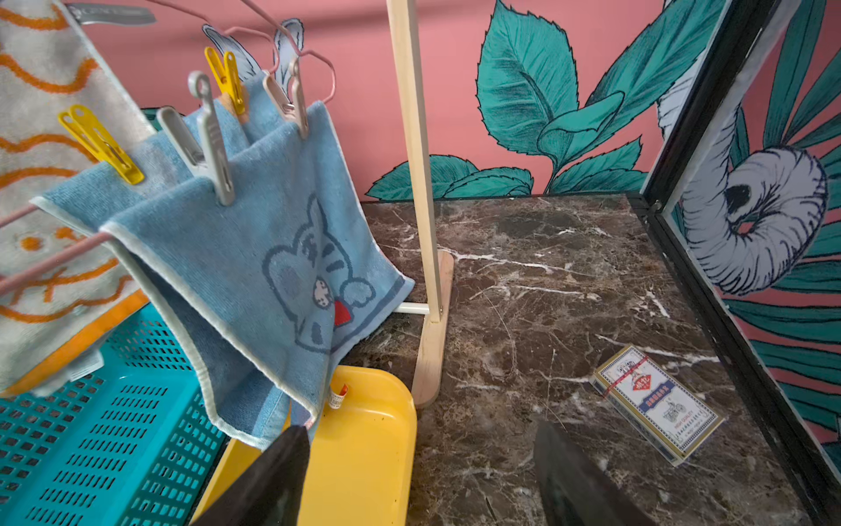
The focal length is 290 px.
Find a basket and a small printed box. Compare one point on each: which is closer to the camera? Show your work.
Basket: pixel (109, 450), depth: about 32.5 cm
Small printed box: pixel (673, 419), depth: about 26.5 cm
Depths: 26.5 < 32.5
Closer: small printed box
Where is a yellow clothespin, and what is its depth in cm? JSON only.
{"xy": [80, 121], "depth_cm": 20.6}
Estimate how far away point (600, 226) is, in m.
0.46
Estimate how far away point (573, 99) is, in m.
0.46
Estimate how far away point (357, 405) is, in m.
0.32
